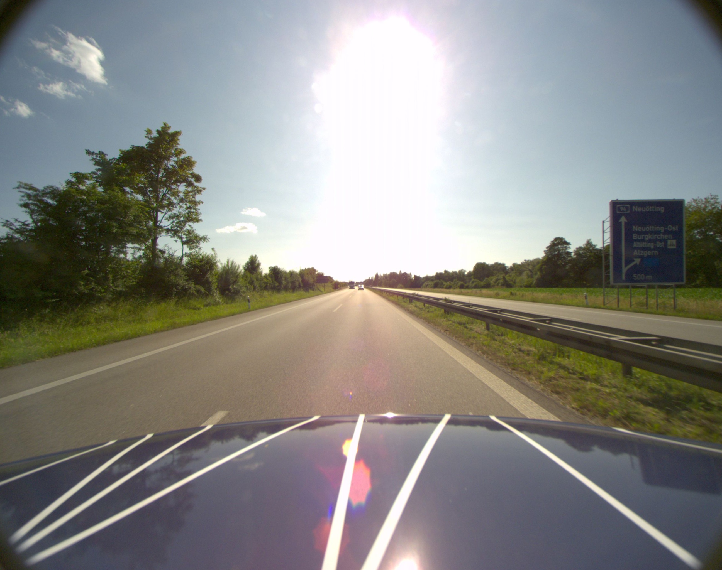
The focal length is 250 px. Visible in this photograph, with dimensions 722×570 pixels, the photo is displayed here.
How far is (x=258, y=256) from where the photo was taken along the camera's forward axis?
3789 cm

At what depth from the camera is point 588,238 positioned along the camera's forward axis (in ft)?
228

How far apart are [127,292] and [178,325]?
446 cm

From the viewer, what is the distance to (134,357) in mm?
6583

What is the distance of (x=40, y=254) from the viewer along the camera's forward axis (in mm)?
9855

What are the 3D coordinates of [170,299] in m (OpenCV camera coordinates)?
(-12.06, 0.75, 15.97)

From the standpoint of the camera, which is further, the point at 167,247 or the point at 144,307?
the point at 167,247

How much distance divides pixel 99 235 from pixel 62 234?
3.63ft

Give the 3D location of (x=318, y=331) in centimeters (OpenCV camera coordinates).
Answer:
(-163, 161, 947)

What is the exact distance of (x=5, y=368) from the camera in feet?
19.5

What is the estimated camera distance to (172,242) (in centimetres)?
1790

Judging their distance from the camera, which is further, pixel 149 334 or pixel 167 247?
pixel 167 247

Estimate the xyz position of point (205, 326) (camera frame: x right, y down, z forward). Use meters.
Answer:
(-7.46, 1.83, 12.06)

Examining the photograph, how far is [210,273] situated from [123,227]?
7.96 metres

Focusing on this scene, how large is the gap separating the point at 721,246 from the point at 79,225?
84.1 metres

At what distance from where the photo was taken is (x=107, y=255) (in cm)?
1229

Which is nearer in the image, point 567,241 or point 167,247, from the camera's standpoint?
point 167,247

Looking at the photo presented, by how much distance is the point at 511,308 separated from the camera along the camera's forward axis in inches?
677

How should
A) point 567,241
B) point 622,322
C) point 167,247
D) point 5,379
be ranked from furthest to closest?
point 567,241 > point 167,247 > point 622,322 > point 5,379

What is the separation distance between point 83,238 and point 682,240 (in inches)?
1354

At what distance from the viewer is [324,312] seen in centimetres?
1550

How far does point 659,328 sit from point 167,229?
85.0 ft

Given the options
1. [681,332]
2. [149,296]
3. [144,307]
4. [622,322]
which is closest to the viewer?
[681,332]
